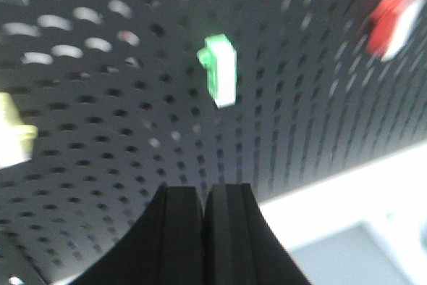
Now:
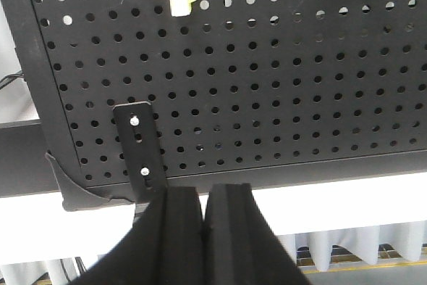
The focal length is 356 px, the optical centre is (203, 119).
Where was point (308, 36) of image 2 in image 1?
[164, 137]
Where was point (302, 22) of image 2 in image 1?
[156, 126]
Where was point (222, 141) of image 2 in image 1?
[95, 233]
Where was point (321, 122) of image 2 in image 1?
hidden
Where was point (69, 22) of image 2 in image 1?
out of view
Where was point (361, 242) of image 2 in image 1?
hidden
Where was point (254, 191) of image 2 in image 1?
hidden
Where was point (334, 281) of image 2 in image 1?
hidden
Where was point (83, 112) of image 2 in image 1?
out of view
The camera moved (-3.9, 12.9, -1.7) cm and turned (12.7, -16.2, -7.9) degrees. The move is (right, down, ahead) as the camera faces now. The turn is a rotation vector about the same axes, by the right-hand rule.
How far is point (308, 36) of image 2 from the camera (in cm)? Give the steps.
In image 1: (164, 137)
Lens distortion: small
With the camera's turn undone = (164, 137) rotated by (-12.7, 16.2, 7.9) degrees = (258, 220)
Shift in y = 220 − 36 = 184 px
Pixels from centre = 220 − 119 = 101 px
Depth = (focal length × move down − pixels from centre × move ahead) ÷ shift = (356 × 12.9 − 101 × (-1.7)) ÷ 184 = (4592.4 − (-171.7)) ÷ 184 = 4764.1 ÷ 184 = 25.9 cm
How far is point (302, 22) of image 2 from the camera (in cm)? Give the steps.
In image 1: (156, 126)
Lens distortion: small
With the camera's turn undone = (156, 126) rotated by (-12.7, 16.2, 7.9) degrees = (251, 207)
Shift in y = 207 − 22 = 185 px
Pixels from centre = 207 − 119 = 88 px
Depth = (focal length × move down − pixels from centre × move ahead) ÷ shift = (356 × 12.9 − 88 × (-1.7)) ÷ 185 = (4592.4 − (-149.6)) ÷ 185 = 4742 ÷ 185 = 25.6 cm
